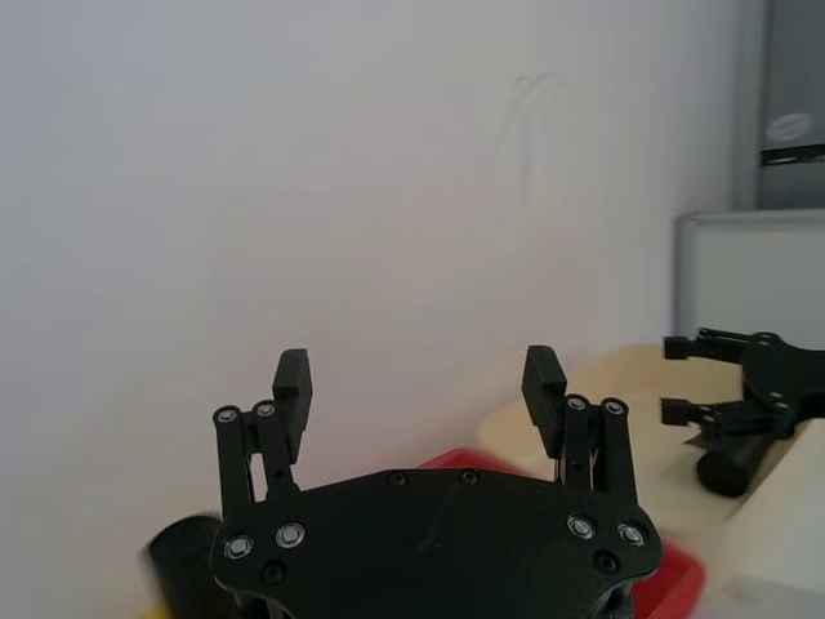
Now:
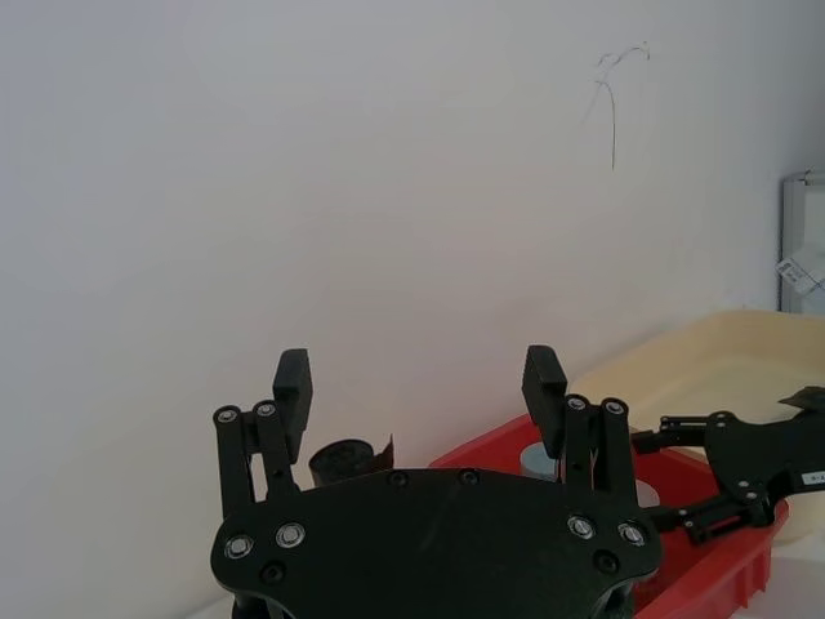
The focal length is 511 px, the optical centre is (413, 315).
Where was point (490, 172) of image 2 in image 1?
[398, 190]
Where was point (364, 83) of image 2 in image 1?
[253, 76]
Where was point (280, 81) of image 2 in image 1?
[144, 62]
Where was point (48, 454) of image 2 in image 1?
out of view
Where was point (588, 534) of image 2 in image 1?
on the gripper
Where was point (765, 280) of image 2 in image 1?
[663, 314]
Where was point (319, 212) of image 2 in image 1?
[190, 223]
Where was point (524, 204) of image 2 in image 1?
[433, 228]
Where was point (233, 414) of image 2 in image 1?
on the gripper
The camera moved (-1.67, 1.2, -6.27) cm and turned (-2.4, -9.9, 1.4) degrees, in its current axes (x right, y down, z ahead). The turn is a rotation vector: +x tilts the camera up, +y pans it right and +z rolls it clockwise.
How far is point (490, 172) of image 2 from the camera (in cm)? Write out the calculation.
Match in image 1: (398, 190)
Lens distortion: small
Without the rotation = (398, 190) rotated by (2.4, 9.9, -1.4) degrees = (484, 165)
Disparity in y = 165 − 172 = -7 px, too small to triangulate
Estimated depth ≈ 57.1 cm
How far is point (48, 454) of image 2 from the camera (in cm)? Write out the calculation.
Match in image 1: out of view, so can't triangulate
Estimated depth ≈ 40.1 cm
